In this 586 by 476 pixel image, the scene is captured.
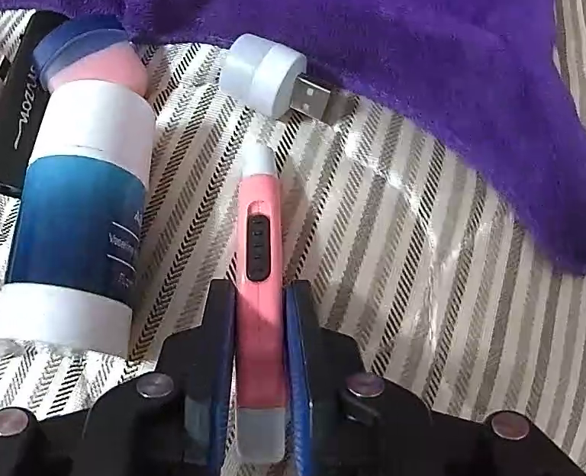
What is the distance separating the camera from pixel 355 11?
12.4 centimetres

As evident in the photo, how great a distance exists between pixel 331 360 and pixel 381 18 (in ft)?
0.306

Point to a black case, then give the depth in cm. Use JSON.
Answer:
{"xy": [21, 121], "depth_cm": 13.9}

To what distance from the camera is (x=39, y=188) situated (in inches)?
4.22

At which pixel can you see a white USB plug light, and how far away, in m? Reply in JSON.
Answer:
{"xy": [268, 77], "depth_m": 0.134}

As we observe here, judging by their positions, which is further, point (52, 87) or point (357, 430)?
point (52, 87)

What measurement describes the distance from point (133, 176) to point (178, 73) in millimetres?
59

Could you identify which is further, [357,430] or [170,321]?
[170,321]

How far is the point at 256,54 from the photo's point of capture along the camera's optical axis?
0.136 metres

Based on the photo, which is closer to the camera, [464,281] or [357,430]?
[357,430]

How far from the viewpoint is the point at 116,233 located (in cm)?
11.1

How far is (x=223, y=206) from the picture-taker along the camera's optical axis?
0.463 feet

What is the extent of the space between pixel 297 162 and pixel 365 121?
0.027 m

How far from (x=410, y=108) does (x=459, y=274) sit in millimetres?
55

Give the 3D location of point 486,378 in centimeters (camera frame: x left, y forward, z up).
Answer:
(-5.5, 12.1, -4.1)

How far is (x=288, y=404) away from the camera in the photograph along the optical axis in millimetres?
106

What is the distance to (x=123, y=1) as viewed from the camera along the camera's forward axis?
0.149 metres

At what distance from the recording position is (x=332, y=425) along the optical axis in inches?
2.99

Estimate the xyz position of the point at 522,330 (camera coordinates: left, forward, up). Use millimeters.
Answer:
(-67, 125, -29)

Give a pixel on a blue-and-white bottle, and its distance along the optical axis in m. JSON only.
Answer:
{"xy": [82, 213], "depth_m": 0.106}
